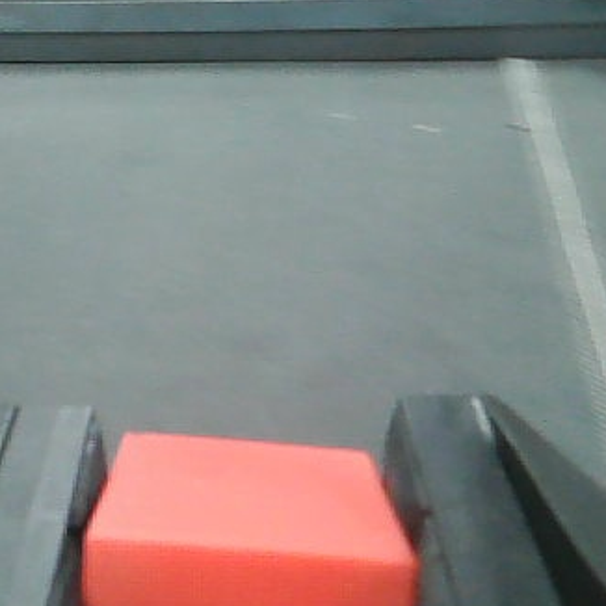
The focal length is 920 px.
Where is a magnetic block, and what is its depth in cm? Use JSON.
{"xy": [248, 558], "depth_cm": 9.2}
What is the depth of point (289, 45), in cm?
109.6
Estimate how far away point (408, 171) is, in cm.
82.3
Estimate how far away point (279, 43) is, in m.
1.097
